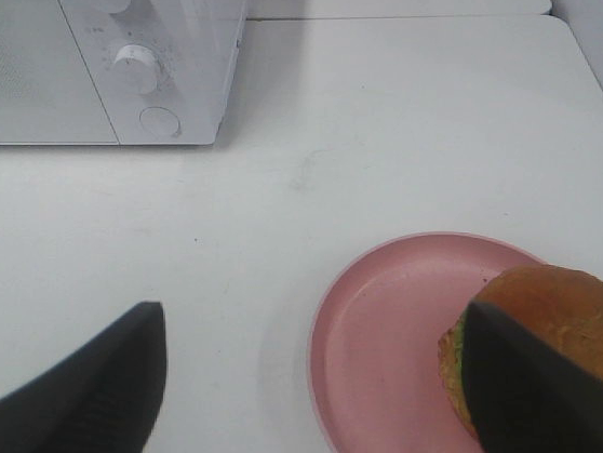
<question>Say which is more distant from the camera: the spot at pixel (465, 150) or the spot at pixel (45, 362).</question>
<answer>The spot at pixel (465, 150).</answer>
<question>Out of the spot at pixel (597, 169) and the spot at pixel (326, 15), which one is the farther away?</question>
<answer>The spot at pixel (326, 15).</answer>
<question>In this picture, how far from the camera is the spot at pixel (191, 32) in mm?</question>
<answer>429 mm.</answer>
